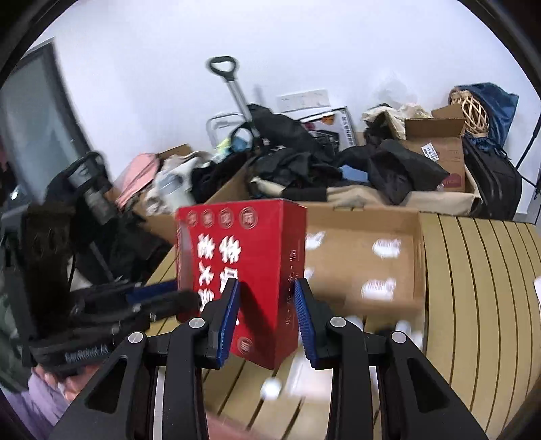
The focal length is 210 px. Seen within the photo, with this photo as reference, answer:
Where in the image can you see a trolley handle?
[222, 68]

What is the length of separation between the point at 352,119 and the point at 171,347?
100.2 cm

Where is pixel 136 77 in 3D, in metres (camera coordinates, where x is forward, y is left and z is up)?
(0.976, 0.941, 1.107)

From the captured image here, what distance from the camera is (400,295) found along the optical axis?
0.29 m

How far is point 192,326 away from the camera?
0.07 m

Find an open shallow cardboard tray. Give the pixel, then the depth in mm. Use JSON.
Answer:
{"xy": [372, 264], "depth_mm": 365}

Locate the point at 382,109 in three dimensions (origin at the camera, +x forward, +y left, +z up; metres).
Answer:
(0.572, -0.419, 0.435)

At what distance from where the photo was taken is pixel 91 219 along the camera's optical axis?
0.77 m

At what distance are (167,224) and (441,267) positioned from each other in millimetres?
966

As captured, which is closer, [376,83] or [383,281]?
[383,281]

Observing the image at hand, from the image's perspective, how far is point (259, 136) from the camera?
0.82 meters

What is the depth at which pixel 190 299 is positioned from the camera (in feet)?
0.48

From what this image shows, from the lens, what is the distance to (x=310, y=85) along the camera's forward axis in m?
0.76

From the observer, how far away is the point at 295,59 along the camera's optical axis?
69.5cm

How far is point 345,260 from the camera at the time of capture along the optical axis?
0.40 m

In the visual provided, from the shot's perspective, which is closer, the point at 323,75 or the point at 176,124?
the point at 323,75

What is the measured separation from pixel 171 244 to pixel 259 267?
2.984 ft

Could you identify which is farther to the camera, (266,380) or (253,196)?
(253,196)

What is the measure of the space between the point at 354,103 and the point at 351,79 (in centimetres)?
11.7
